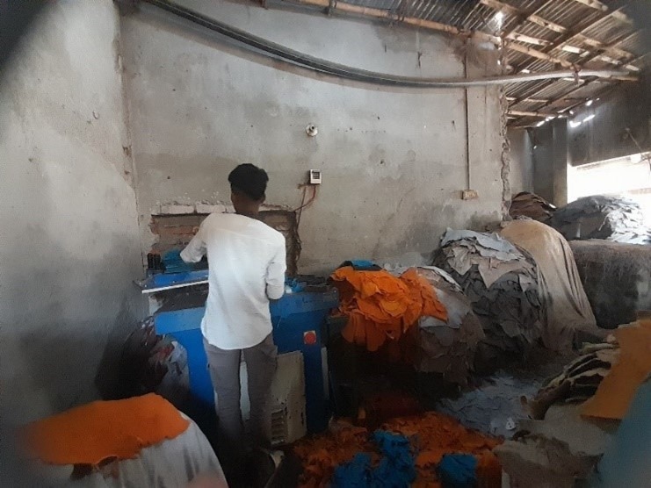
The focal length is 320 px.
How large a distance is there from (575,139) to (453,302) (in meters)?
6.91

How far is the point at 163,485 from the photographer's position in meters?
0.93

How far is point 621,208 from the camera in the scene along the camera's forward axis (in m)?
4.54

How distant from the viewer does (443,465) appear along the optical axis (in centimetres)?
168

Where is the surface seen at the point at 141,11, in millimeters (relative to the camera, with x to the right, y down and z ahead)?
(-1382, -1740, 2420)

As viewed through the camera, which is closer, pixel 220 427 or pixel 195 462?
pixel 195 462

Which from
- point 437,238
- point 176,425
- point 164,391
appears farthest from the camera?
point 437,238

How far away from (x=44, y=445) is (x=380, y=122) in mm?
3321

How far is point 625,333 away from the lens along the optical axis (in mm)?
1043

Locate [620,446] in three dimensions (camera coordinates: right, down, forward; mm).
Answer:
(690, 474, 756)

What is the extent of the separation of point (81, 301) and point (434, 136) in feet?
11.3

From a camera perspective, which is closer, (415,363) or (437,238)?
(415,363)

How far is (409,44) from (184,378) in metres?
3.69

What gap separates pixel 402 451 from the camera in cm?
180

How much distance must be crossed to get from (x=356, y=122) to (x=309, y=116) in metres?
0.49

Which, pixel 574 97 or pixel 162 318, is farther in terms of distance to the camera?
pixel 574 97

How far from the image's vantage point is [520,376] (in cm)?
287

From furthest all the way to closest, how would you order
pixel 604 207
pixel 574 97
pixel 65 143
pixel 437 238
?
pixel 574 97
pixel 604 207
pixel 437 238
pixel 65 143

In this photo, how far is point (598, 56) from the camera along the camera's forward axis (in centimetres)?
333

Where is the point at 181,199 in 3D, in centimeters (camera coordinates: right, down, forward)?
(-116, -36, 260)

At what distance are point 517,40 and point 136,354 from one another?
195 inches

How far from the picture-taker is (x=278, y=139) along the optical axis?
2.92 m

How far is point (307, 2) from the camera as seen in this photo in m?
2.81
